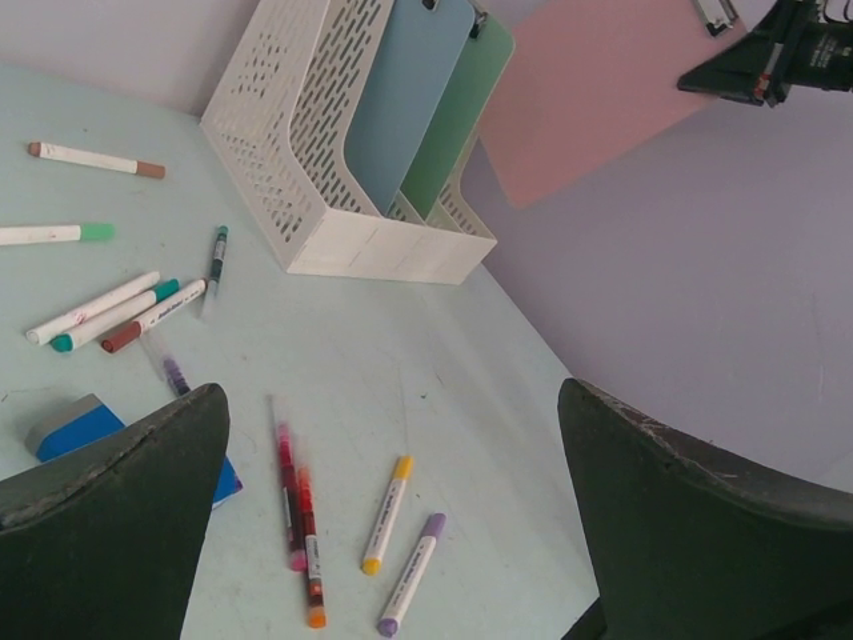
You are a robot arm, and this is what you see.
1. The yellow-capped marker at pixel (388, 510): nearer than 20 cm to the end effector's fingertips? (yes/no)
No
2. The purple-capped marker at pixel (431, 532): nearer than 70 cm to the end effector's fingertips? (yes/no)
Yes
